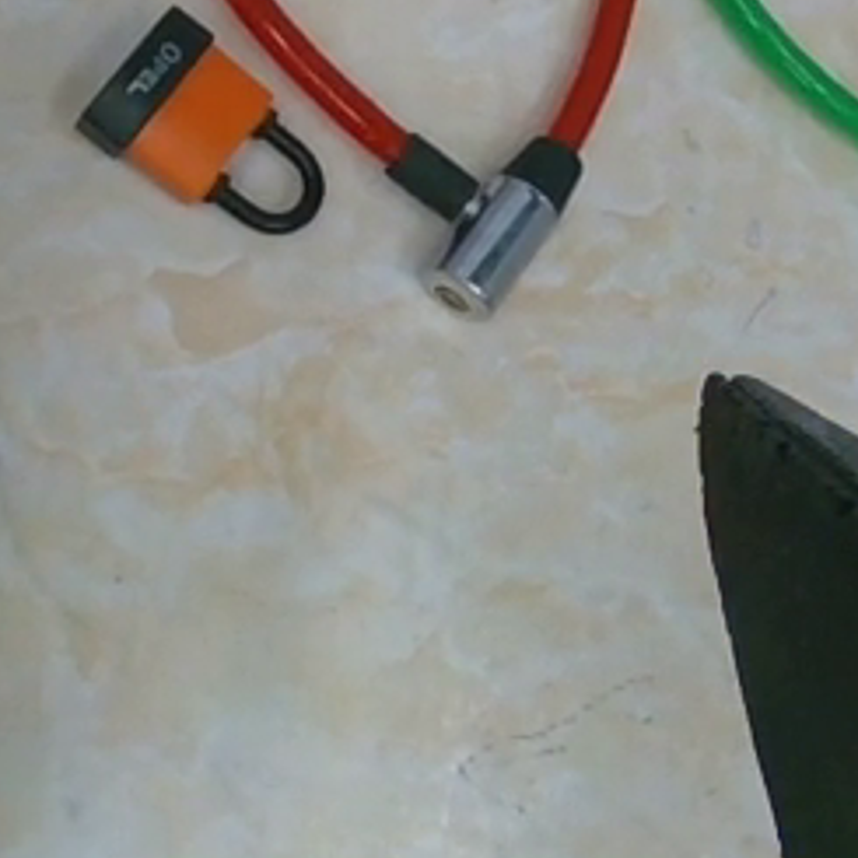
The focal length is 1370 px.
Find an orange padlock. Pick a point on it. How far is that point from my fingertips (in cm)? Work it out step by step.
Where the fingertips would meet: at (300, 416), depth ≈ 14.9 cm
Orange padlock: at (183, 106), depth ≈ 39.6 cm
Forward = object depth − fingertip depth = 39.6 − 14.9 = 24.7 cm
Right of the fingertips ≈ -3.2 cm
Down from the fingertips ≈ -5.8 cm
Straight-line distance = √(forward² + right² + down²) = √(24.7² + (-3.2)² + (-5.8)²) = 25.6 cm
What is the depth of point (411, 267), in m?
0.426
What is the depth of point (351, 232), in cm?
42.3
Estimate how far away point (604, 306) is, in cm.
43.9
